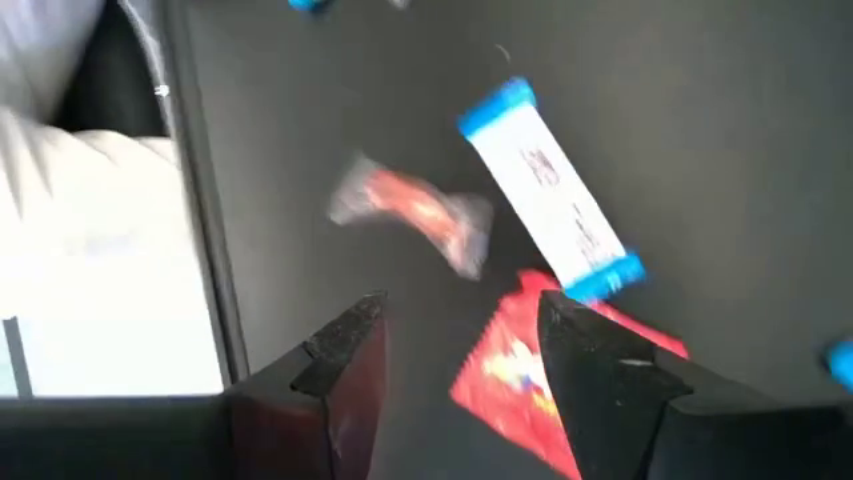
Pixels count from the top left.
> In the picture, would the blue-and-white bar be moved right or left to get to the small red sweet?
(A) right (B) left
(B) left
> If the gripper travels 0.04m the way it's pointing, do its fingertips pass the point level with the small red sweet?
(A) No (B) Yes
(A) No
